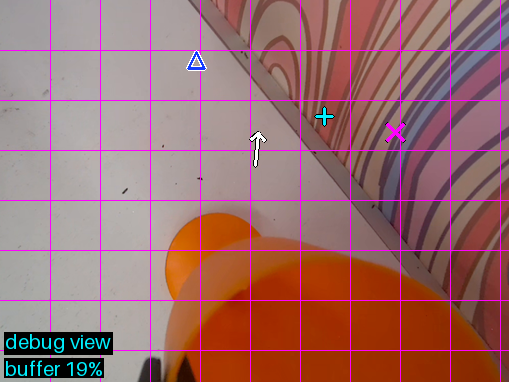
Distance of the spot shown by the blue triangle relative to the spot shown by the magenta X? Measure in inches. approx. 7.2 inches
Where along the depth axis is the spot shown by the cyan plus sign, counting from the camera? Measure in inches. approx. 14.4 inches
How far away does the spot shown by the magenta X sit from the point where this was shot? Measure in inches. approx. 13.3 inches
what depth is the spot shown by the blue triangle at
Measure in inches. approx. 12.1 inches
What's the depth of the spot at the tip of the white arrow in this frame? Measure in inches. approx. 12.7 inches
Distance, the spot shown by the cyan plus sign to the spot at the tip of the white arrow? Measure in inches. approx. 3.1 inches
